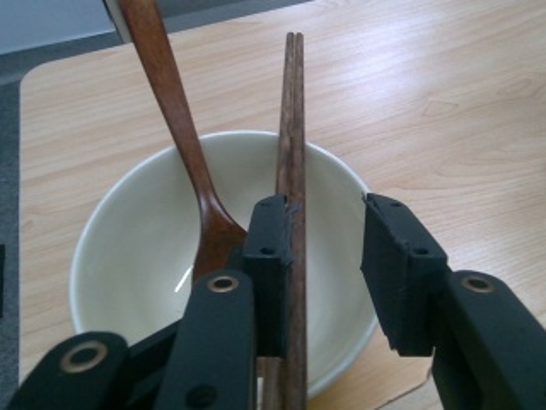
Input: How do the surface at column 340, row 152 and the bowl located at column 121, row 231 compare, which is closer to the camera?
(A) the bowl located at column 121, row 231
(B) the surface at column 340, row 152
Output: (A) the bowl located at column 121, row 231
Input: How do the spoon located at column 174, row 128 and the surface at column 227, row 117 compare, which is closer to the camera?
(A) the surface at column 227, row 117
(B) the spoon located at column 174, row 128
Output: (B) the spoon located at column 174, row 128
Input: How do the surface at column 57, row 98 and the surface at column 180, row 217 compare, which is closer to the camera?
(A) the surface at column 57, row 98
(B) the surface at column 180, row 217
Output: (B) the surface at column 180, row 217
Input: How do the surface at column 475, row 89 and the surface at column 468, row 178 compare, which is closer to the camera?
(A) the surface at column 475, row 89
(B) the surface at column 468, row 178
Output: (B) the surface at column 468, row 178
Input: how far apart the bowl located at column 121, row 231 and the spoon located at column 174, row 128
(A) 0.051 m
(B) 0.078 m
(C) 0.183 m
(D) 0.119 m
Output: (A) 0.051 m
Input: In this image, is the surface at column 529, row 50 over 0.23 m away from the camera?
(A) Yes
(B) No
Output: (A) Yes
